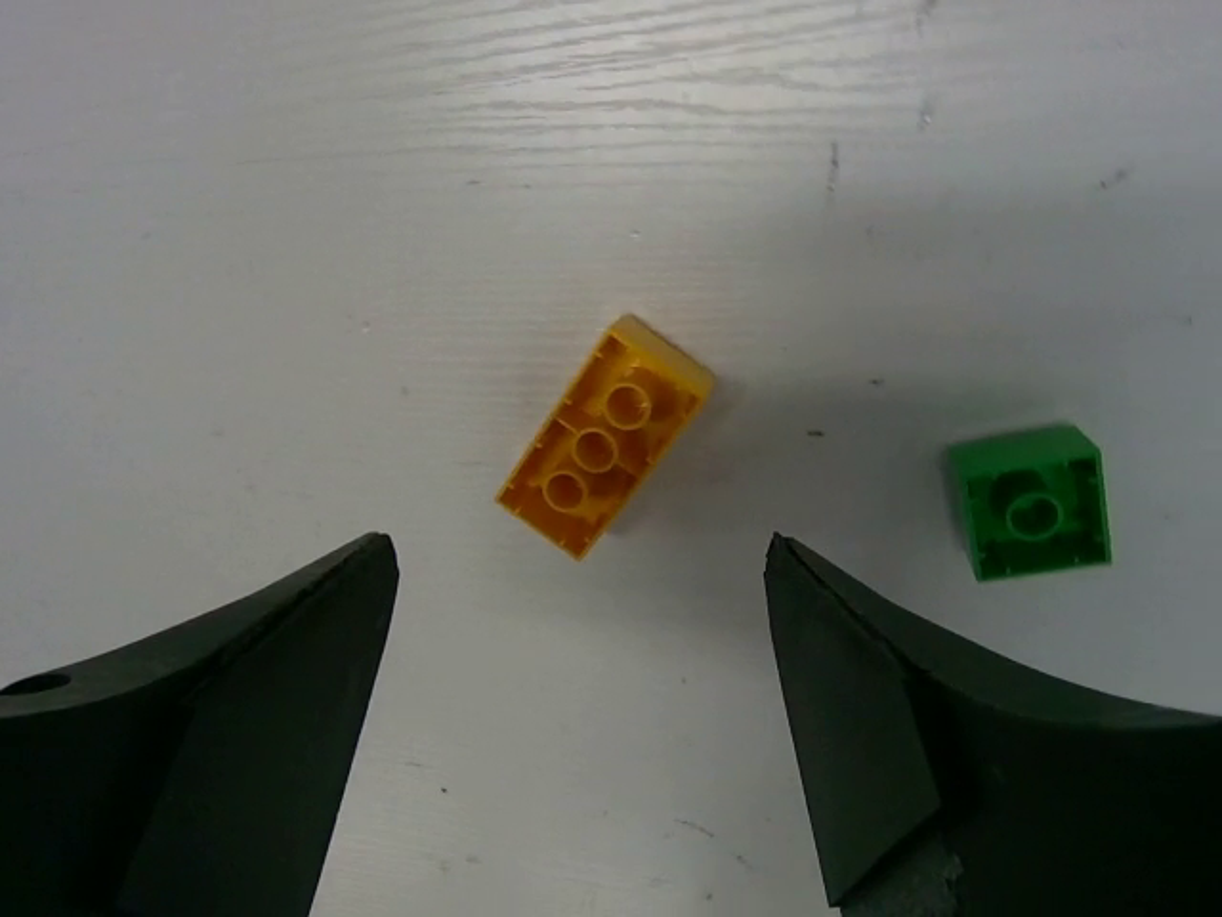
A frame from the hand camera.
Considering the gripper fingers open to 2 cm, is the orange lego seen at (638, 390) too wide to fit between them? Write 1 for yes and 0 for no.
1
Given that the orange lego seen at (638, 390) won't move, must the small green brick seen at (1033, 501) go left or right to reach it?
left
